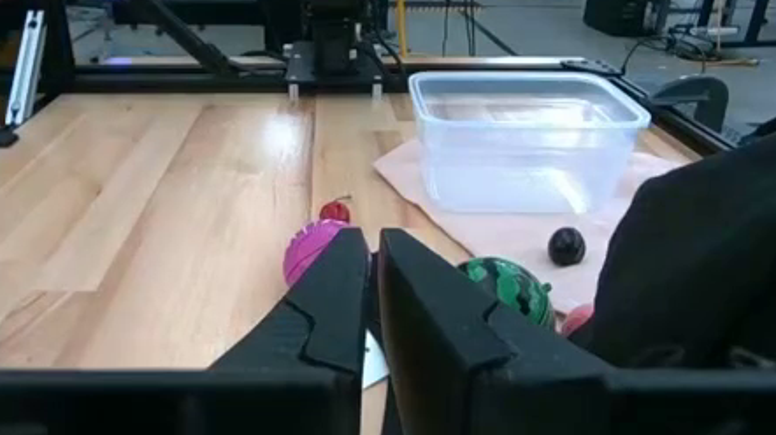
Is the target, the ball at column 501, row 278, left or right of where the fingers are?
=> Right.
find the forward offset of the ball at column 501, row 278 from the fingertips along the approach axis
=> 15.9 cm.
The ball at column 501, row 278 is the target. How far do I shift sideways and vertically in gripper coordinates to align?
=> 8.1 cm right; 10.8 cm down.
